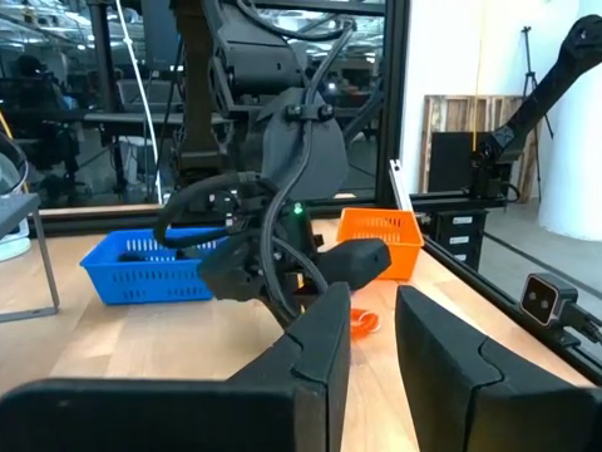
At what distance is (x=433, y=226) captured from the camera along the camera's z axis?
2.607 feet

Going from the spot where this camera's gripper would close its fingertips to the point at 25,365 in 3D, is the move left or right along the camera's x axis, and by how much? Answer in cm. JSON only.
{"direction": "left", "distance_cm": 26.4}

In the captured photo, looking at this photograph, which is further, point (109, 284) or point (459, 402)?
point (109, 284)

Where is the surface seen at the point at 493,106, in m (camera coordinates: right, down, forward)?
(1.332, -0.829, 2.713)

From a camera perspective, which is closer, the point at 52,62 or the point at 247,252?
the point at 247,252

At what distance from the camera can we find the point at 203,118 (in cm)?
66.0

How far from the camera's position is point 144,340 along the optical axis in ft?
1.343

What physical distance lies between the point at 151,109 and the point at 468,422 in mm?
1162

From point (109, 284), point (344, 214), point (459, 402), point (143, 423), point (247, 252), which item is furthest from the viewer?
point (344, 214)

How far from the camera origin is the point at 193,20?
1.821 feet

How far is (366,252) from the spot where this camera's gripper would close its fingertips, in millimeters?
218

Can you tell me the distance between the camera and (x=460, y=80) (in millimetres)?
2619

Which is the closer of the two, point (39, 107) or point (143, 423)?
point (143, 423)

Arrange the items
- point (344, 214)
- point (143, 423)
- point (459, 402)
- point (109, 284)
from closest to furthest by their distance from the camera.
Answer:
point (143, 423) < point (459, 402) < point (109, 284) < point (344, 214)

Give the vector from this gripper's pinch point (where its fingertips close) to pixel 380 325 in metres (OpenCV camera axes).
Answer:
(0.066, 0.085, 0.314)

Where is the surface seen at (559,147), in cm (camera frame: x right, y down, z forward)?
(160.2, -48.5, 238.8)

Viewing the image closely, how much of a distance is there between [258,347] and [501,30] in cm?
288.1

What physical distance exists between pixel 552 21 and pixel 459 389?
128.33 inches

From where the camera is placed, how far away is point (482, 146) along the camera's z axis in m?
0.797

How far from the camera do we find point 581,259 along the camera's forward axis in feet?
6.828

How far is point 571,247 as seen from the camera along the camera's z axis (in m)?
2.231

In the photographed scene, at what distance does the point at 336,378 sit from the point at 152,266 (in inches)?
16.75

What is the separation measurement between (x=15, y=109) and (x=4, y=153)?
242.8 cm

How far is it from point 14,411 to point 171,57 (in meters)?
1.149

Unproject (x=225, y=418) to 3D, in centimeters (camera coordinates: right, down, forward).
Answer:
(-0.7, 1.7, 3.7)

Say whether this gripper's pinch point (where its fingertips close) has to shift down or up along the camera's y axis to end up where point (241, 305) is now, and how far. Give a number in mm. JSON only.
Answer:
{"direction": "down", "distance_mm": 70}

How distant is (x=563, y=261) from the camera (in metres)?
2.048
